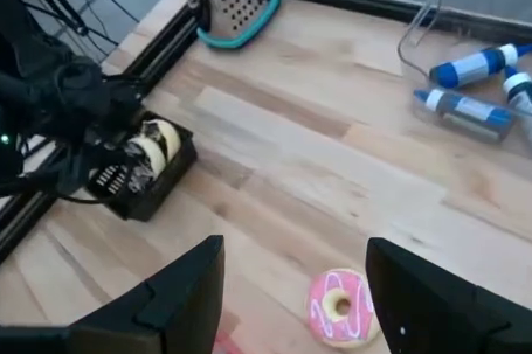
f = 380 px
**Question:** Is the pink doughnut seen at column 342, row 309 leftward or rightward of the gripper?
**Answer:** Right.

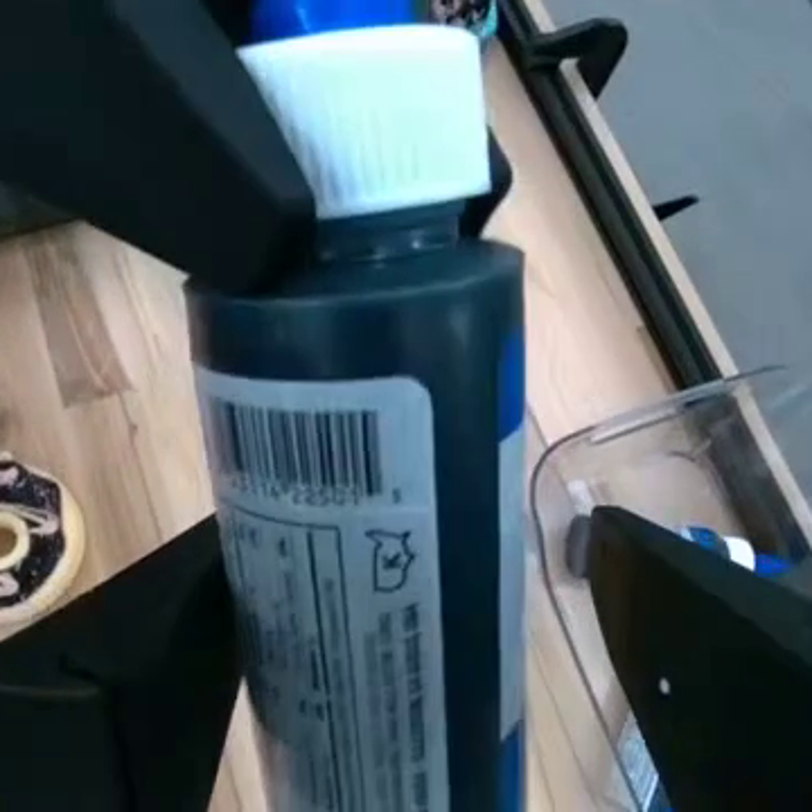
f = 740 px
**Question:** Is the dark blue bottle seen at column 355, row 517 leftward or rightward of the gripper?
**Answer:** Left.

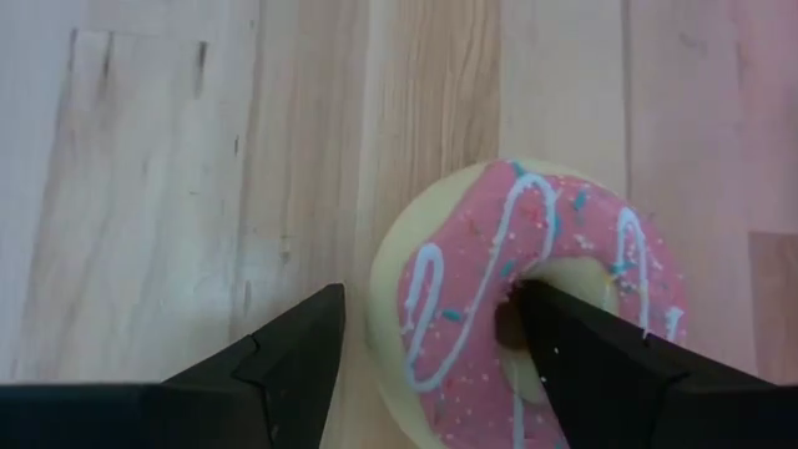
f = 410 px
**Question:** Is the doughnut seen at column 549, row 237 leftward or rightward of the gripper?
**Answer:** Right.

